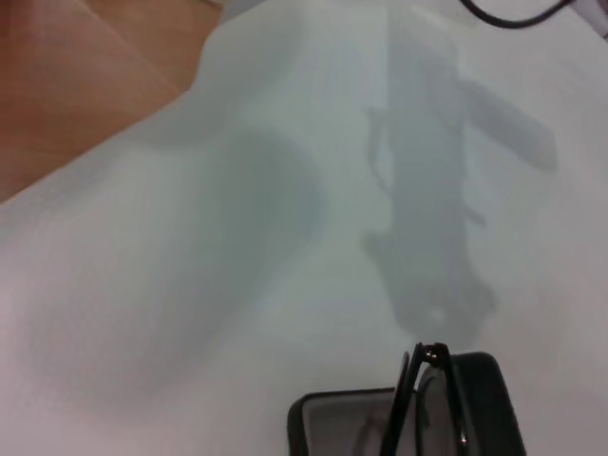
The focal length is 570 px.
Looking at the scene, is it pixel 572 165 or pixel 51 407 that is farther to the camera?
pixel 572 165

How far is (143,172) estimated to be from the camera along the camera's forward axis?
28.6cm

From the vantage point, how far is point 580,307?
1.338 ft

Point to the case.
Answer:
(318, 428)

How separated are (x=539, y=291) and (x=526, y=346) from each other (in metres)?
0.05

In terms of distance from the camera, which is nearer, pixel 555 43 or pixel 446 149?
pixel 446 149

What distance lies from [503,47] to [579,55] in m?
0.11

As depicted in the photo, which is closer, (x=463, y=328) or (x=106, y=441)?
(x=106, y=441)

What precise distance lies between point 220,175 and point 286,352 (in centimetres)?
10.1

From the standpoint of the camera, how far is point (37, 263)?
244mm

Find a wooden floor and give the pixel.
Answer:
(66, 77)

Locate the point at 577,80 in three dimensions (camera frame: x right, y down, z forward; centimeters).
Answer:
(24.8, -13.9, 54.1)

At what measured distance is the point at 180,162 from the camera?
299 mm

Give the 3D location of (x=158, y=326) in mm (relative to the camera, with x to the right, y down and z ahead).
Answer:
(-68, 43, 257)

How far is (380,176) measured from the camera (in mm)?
369

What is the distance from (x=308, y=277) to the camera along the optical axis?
31.3 cm

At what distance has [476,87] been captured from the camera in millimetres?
463

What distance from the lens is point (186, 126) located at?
30.9 centimetres

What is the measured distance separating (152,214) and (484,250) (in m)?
0.22
